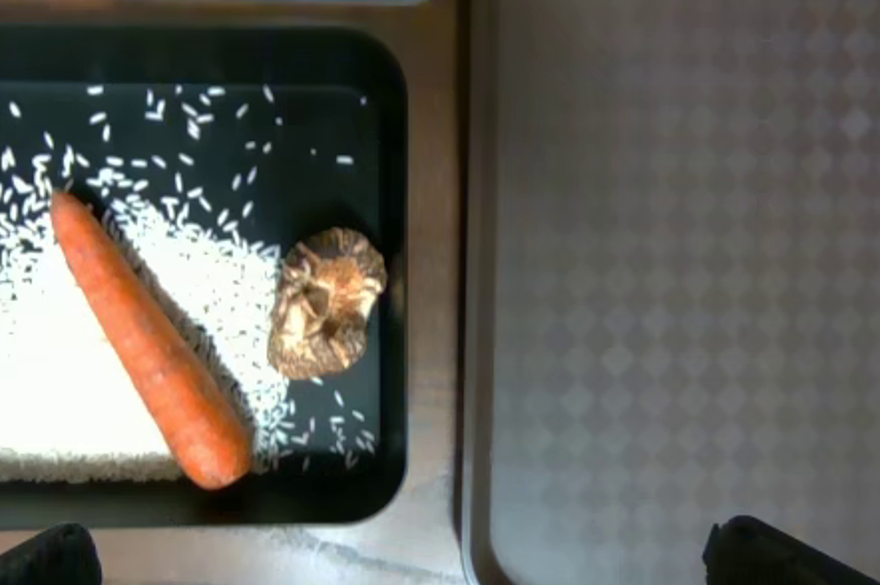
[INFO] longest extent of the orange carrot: 5.3in.
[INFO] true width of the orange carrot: 0.9in.
